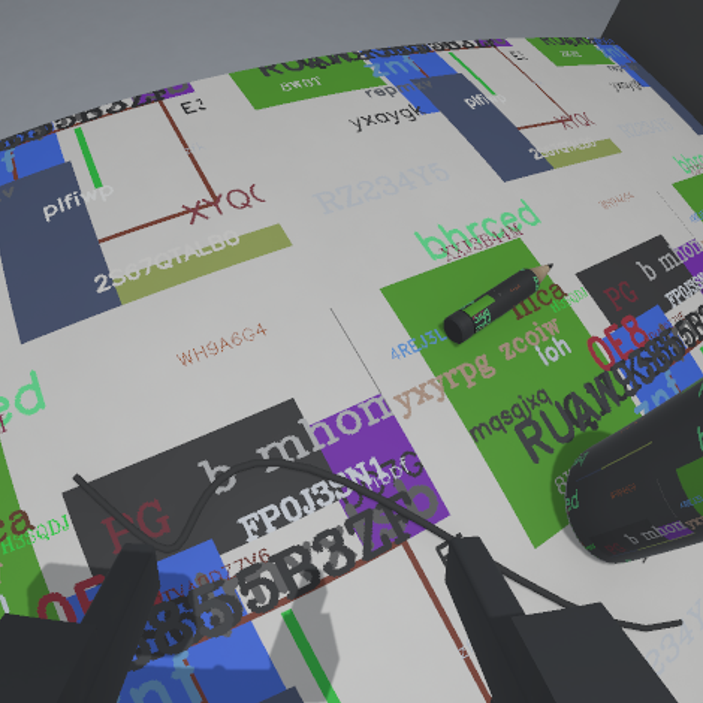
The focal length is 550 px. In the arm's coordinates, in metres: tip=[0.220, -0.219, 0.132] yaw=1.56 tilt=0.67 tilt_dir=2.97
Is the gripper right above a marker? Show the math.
Marker: pixel (494, 304)
Spot straight below the gripper: (268, 588)
Offset right in the image ≈ 0.120 m
Offset up in the image ≈ 0.140 m
Image right, in the arm's axes = (cos(yaw), sin(yaw)) = (cos(1.56), sin(1.56)) = (0.011, 1.000)
Image up, in the arm's axes = (-sin(yaw), cos(yaw)) = (-1.000, 0.011)
Move = offset right * image right + offset up * image up = 0.120 * (0.011, 1.000) + 0.140 * (-1.000, 0.011) = (-0.139, 0.122) m
Target = tip + move = (0.220, -0.219) + (-0.139, 0.122) = (0.081, -0.097) m
Length of the move = sqrt((-0.139)^2 + 0.122^2) = 0.185 m
Lined up (within 0.02 m)? 0.185 >= 0.02, so no
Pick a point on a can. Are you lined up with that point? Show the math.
Can: pixel (699, 464)
Spot straight below the gripper: (268, 588)
Offset right in the image ≈ 0.150 m
Offset up in the image ≈ 0.024 m
Image right, in the arm's axes = (cos(yaw), sin(yaw)) = (cos(1.56), sin(1.56)) = (0.011, 1.000)
Image up, in the arm's axes = (-sin(yaw), cos(yaw)) = (-1.000, 0.011)
Move = offset right * image right + offset up * image up = 0.150 * (0.011, 1.000) + 0.024 * (-1.000, 0.011) = (-0.022, 0.150) m
Target = tip + move = (0.220, -0.219) + (-0.022, 0.150) = (0.198, -0.069) m
Length of the move = sqrt((-0.022)^2 + 0.150^2) = 0.152 m
Lined up (within 0.02 m)? 0.152 >= 0.02, so no
